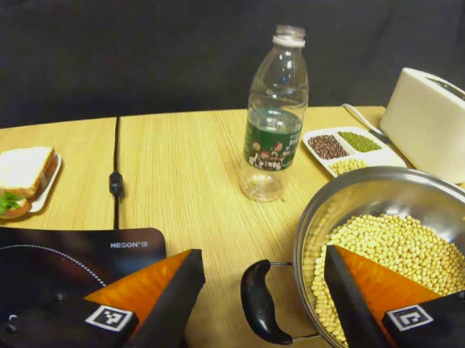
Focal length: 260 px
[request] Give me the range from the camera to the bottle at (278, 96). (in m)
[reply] 0.222m
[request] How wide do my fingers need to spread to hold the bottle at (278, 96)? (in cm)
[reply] 5.2cm
